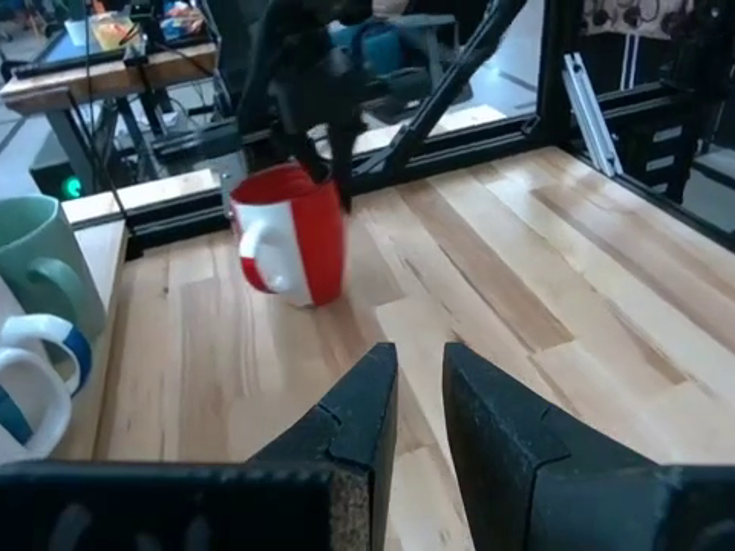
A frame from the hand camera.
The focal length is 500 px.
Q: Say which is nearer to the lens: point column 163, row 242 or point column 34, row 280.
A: That would be point column 34, row 280.
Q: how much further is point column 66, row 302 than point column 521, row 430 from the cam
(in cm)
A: About 25.2 cm further away.
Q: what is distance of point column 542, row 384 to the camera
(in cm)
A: The camera is 34.2 cm from point column 542, row 384.
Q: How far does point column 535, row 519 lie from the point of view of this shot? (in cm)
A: About 5.9 cm.
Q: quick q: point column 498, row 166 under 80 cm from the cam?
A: yep
